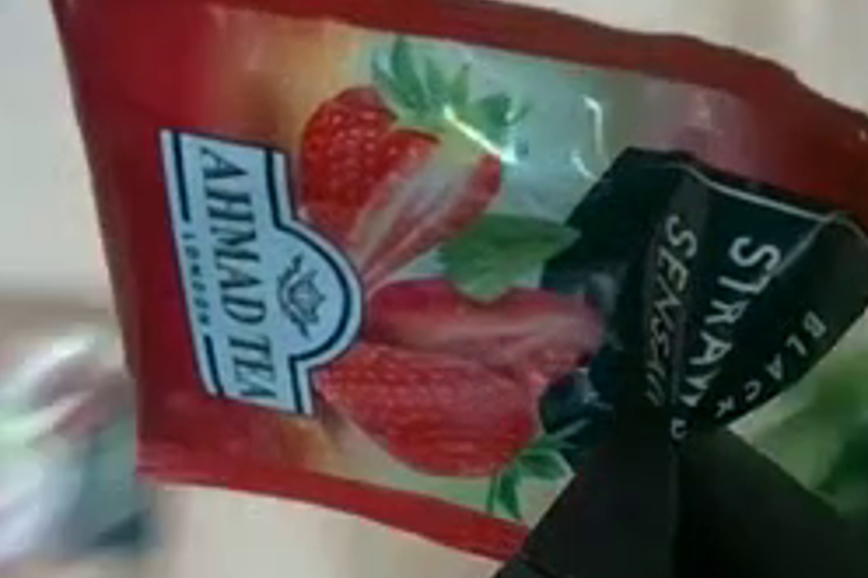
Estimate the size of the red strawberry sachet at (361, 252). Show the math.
True size ≈ 6.9 cm
Edges: (100, 202), (832, 343)
Size in the image = √((832 − 100)² + (343 − 202)²) = 745 px
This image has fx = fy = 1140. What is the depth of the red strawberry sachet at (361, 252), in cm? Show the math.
Distance from the camera = focal length × true size / size in the image = 1140 × 6.9 / 745 = 10.6 cm
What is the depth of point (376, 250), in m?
0.104
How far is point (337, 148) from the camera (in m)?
0.099
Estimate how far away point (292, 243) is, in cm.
10.6
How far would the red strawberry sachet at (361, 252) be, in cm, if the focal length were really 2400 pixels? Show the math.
Distance from the camera = focal length × true size / size in the image = 2400 × 6.9 / 745 = 22.2 cm
